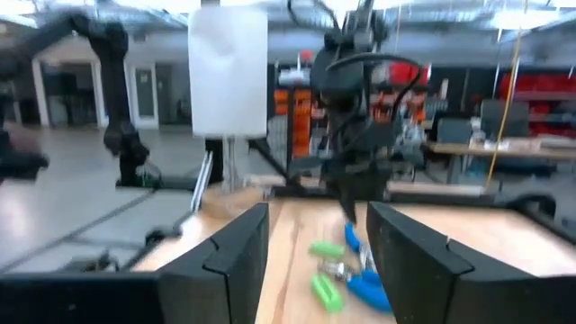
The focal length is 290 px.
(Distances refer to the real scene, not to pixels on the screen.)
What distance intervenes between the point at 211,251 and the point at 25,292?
0.115 feet

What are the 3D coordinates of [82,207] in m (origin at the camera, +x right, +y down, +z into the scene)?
(-2.011, 0.423, 2.812)

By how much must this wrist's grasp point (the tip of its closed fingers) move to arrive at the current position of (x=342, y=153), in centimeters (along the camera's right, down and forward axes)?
(6.0, -3.2, 27.3)

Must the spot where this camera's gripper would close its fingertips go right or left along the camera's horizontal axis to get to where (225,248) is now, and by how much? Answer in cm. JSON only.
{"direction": "left", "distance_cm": 2.5}

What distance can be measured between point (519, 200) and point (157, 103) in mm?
5411

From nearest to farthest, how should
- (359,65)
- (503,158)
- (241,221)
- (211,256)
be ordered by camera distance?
(211,256), (241,221), (359,65), (503,158)

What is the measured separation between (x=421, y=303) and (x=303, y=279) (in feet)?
1.189

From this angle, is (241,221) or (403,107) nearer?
(241,221)

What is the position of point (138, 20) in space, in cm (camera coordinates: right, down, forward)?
(-249.9, -238.4, 478.9)

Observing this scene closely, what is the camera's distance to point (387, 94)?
218.8 centimetres

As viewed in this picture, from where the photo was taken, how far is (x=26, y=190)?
3241mm

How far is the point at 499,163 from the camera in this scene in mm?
2506

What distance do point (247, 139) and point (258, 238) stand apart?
624 mm

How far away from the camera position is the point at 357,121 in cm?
38.2

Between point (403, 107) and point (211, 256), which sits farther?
point (403, 107)

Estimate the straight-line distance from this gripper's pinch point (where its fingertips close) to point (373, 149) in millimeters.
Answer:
285

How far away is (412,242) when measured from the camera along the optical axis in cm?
7.4

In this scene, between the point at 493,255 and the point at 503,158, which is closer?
the point at 493,255

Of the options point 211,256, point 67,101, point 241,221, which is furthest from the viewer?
point 67,101

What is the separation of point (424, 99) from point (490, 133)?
949 mm

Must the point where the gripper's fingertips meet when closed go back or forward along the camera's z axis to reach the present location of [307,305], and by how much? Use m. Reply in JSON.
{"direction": "forward", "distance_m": 0.247}

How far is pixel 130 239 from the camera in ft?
7.305

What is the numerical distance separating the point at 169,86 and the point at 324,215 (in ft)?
16.927

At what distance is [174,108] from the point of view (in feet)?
16.968

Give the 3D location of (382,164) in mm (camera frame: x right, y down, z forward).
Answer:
(123, 0, 380)

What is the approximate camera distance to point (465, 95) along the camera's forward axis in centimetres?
420.6

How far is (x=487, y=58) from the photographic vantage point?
443.6 centimetres
